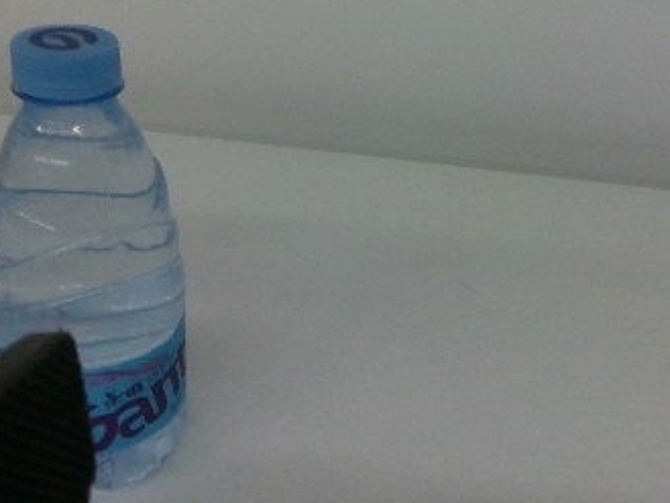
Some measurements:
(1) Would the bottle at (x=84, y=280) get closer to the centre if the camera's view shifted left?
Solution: yes
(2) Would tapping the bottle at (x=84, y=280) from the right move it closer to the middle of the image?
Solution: no
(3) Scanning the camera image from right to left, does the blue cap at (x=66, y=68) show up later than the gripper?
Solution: yes
